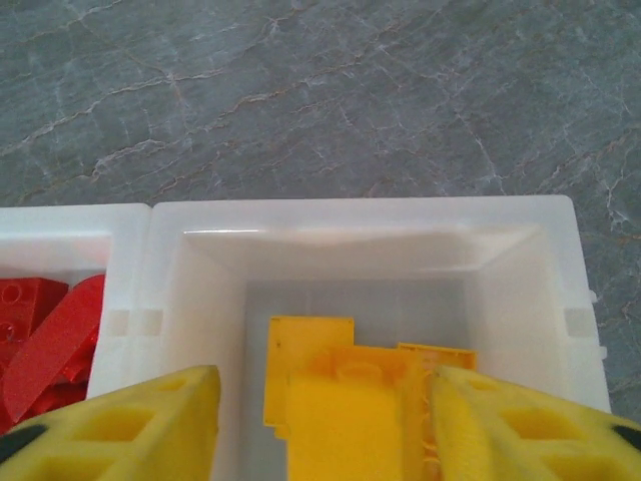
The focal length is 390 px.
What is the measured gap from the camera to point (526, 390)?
76 mm

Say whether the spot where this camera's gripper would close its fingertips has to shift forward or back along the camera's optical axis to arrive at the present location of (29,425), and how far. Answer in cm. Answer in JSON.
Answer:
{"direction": "back", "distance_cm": 2.9}

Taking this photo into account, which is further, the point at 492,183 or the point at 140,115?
the point at 140,115

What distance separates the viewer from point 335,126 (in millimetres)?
209

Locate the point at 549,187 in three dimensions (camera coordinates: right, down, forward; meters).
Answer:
(0.110, -0.024, 0.191)

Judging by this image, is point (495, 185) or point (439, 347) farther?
point (495, 185)

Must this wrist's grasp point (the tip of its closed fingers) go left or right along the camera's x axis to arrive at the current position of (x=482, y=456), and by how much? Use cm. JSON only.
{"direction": "right", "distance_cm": 2.7}

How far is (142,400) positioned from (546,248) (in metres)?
0.102

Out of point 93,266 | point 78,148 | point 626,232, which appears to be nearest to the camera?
point 93,266

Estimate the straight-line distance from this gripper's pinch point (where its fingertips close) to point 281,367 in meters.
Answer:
0.047

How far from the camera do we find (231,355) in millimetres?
161

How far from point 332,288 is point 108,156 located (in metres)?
0.143

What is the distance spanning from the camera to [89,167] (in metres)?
0.212

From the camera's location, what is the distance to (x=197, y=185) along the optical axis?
0.204 m

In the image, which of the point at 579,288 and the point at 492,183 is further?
the point at 492,183

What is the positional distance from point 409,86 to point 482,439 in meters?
0.188

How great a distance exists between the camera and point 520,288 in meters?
0.118

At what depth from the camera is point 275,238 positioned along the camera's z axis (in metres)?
0.113

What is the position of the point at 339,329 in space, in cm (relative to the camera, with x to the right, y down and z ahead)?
(0.5, 3.3, 14.0)

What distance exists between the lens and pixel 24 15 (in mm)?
248

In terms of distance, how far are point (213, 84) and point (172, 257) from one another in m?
0.147

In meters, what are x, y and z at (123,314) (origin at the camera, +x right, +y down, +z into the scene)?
(-0.055, 0.021, 0.106)

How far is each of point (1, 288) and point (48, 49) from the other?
0.156 m

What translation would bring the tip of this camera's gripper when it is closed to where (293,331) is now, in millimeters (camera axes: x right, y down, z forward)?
(-11, -1, 48)

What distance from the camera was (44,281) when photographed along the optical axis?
17.2 centimetres

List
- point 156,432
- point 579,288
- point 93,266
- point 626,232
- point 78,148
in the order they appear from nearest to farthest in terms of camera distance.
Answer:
1. point 156,432
2. point 579,288
3. point 93,266
4. point 626,232
5. point 78,148

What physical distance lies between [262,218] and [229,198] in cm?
9.6
